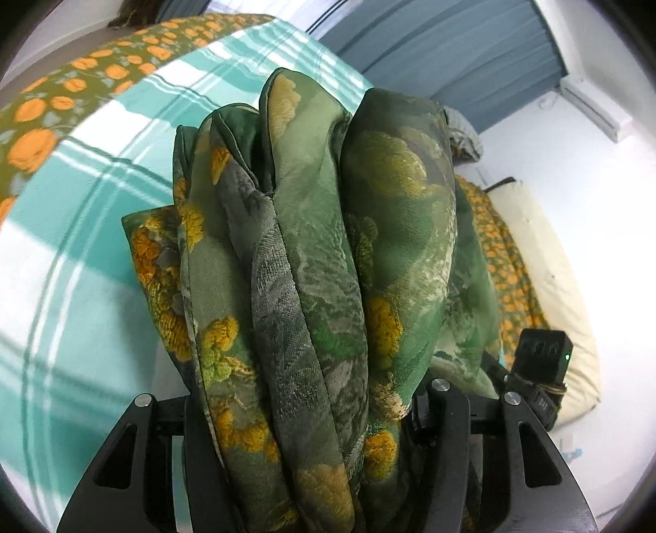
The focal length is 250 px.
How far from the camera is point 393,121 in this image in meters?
0.073

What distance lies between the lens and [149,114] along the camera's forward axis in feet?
0.561

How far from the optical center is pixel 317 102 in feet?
0.257

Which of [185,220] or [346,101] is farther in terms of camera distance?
[346,101]

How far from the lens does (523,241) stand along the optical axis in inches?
47.28

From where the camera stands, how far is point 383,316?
66 millimetres

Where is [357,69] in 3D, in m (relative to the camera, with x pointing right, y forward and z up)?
(0.247, 1.575, 1.637)

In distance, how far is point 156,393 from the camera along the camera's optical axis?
0.116 meters

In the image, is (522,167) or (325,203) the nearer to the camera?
(325,203)

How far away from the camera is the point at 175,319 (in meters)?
0.087

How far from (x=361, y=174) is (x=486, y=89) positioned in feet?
8.910

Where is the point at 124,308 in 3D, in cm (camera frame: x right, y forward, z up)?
(-12.8, 12.1, -2.4)

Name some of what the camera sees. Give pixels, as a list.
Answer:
- cream pillow (545, 263)

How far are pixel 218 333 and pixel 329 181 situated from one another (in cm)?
5.6

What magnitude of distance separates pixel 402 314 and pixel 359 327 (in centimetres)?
1.2

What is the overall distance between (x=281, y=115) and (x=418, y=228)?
0.182 feet

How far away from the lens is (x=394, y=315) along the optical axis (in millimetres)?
66

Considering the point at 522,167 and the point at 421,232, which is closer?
the point at 421,232
